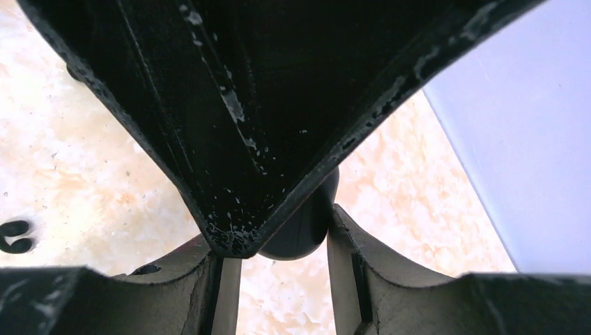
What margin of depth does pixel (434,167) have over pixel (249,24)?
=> 18.4 inches
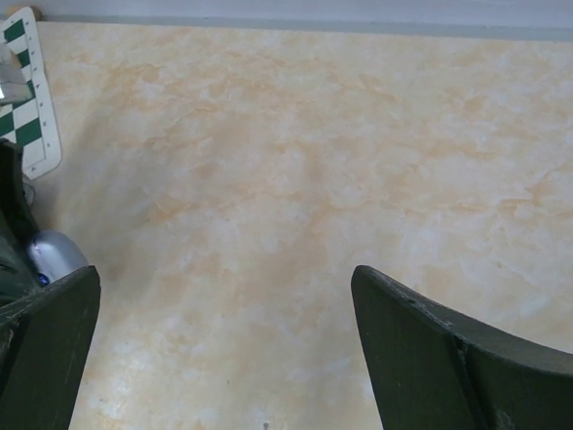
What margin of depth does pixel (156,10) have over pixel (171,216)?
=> 5.5 inches
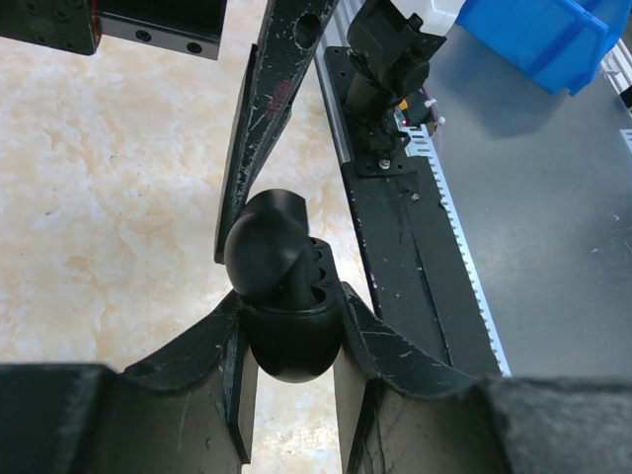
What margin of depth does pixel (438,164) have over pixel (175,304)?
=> 6.2 inches
